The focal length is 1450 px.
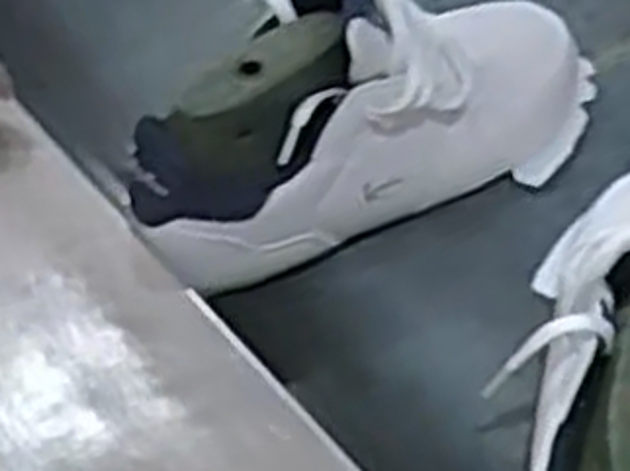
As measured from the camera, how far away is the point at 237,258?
2.231 feet

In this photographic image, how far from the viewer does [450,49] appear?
0.716 m

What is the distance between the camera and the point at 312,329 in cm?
71.5

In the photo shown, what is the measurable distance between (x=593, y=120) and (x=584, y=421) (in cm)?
27.2

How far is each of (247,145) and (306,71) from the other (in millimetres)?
43

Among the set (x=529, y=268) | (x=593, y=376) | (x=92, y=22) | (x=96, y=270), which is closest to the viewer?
(x=593, y=376)

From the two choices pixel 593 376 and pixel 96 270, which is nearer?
pixel 593 376

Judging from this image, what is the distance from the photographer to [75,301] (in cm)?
64.8

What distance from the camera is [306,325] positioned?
0.718 meters

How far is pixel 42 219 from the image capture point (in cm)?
68.2

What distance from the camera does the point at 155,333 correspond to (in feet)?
2.104

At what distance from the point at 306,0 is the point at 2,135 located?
0.167 m

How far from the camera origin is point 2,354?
632 millimetres

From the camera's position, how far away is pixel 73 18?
32.35 inches

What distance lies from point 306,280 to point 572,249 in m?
0.133

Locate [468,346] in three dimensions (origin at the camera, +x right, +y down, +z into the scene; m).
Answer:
(0.074, 0.054, 0.697)

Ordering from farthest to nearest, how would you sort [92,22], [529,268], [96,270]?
1. [92,22]
2. [529,268]
3. [96,270]

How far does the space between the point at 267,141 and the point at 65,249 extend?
0.340 ft

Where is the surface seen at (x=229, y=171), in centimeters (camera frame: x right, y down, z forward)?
(-3.9, -3.0, 66.7)

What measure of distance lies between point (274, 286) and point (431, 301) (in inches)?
3.06

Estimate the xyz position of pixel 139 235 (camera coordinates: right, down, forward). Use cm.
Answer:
(-8.0, 0.0, 67.2)
